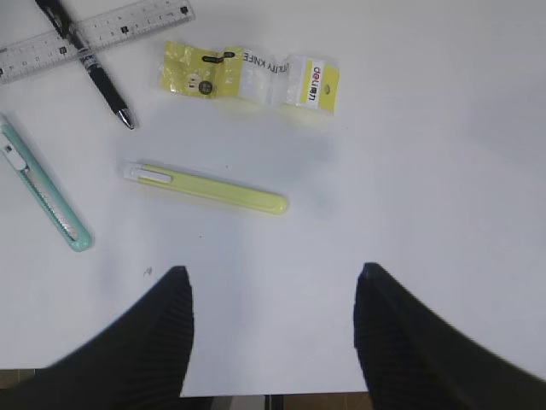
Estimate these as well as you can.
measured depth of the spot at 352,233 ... 329 millimeters
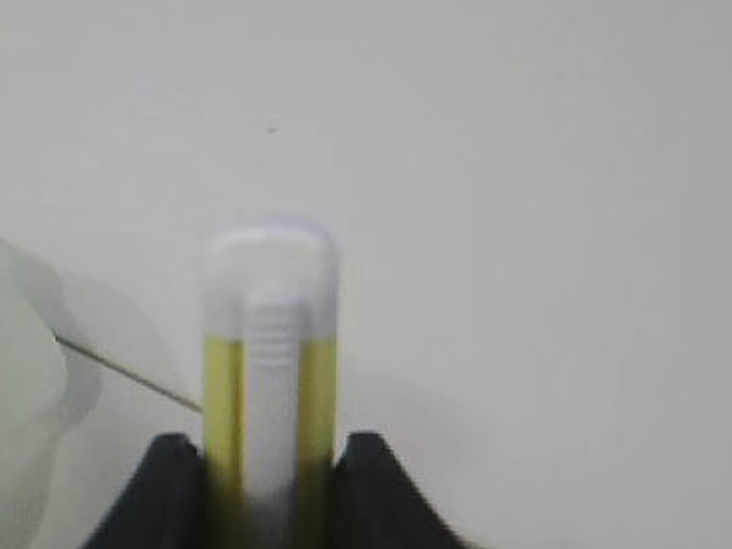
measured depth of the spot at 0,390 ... 364 millimeters
